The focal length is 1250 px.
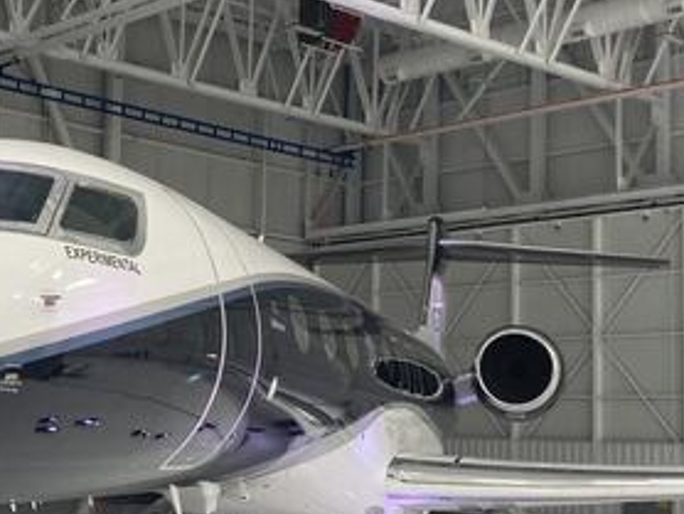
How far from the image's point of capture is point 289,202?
30847mm

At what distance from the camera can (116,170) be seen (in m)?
7.29

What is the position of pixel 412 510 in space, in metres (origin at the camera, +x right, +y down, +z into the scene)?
(0.67, 2.47, 12.22)

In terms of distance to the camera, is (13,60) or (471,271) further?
(471,271)

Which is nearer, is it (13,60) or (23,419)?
(23,419)

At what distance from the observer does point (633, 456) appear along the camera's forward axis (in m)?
24.3

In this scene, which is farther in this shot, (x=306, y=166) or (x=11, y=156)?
(x=306, y=166)

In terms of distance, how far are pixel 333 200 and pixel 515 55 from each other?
39.7ft

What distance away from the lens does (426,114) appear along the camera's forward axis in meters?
30.0

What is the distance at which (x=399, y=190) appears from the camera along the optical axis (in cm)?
3058

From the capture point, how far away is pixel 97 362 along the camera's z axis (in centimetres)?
629

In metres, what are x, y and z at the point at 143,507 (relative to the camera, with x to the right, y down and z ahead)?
(-3.83, 4.86, 23.84)

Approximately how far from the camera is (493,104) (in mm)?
28783

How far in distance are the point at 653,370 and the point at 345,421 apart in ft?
48.4

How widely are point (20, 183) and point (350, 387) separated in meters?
5.36

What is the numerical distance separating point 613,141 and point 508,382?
11.7m

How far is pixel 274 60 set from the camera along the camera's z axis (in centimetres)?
3062

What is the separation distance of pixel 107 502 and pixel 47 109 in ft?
26.8

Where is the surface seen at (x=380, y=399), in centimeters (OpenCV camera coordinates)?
(36, 136, 1196)

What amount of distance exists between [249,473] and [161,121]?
56.7 ft

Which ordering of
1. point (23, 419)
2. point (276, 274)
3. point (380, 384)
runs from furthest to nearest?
point (380, 384), point (276, 274), point (23, 419)

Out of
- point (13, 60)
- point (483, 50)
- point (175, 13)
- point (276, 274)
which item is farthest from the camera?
point (175, 13)

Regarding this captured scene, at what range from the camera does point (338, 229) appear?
98.0ft
